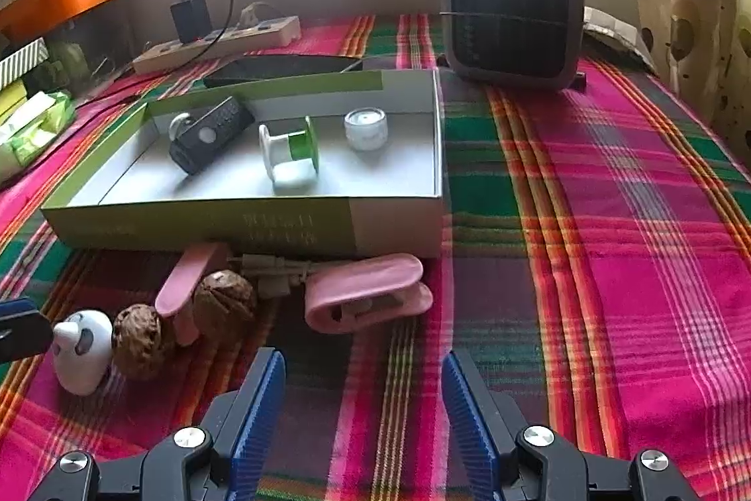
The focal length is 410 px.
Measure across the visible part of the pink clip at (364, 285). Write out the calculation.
Real span ≈ 2.6 cm
Opposite edges: (359, 261), (372, 325)
Span in the image = √((372 − 359)² + (325 − 261)²) = 65 px
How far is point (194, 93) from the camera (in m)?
0.290
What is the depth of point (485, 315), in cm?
16.1
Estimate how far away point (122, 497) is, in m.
0.060
